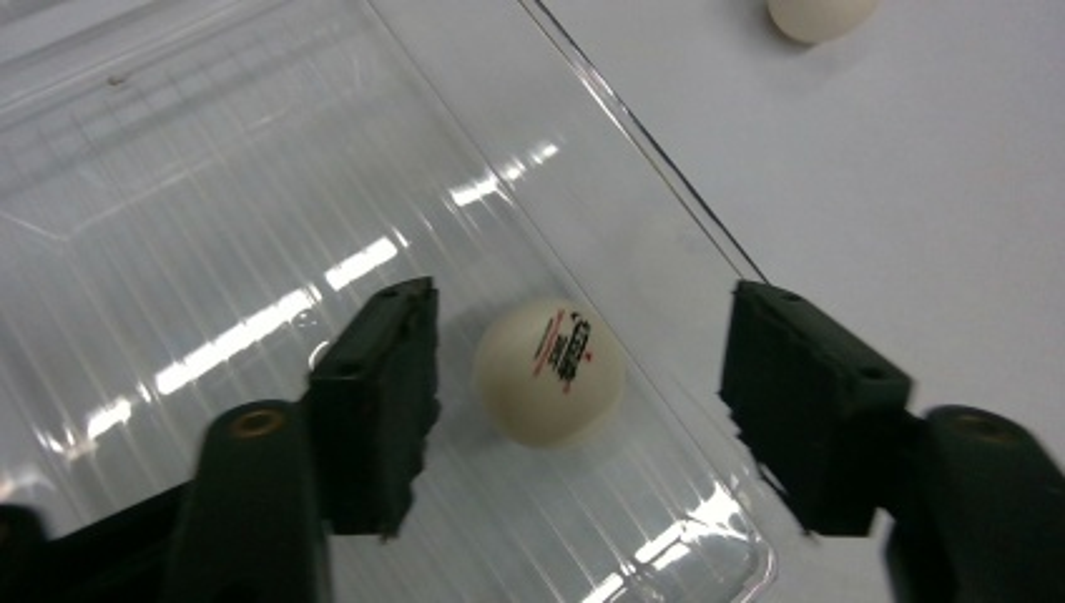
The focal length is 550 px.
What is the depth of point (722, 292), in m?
0.183
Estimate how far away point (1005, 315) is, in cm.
19.6
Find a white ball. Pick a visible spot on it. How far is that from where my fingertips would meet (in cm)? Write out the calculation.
Where the fingertips would meet: at (581, 333), depth ≈ 11.2 cm
White ball: at (548, 363), depth ≈ 14.6 cm
Forward = object depth - fingertip depth = 14.6 - 11.2 = 3.4 cm
Right of the fingertips ≈ -0.6 cm
Down from the fingertips ≈ 1.0 cm
Straight-line distance = sqrt(forward^2 + right^2 + down^2) = sqrt(3.4^2 + (-0.6)^2 + 1.0^2) = 3.6 cm
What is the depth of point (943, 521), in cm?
5.6
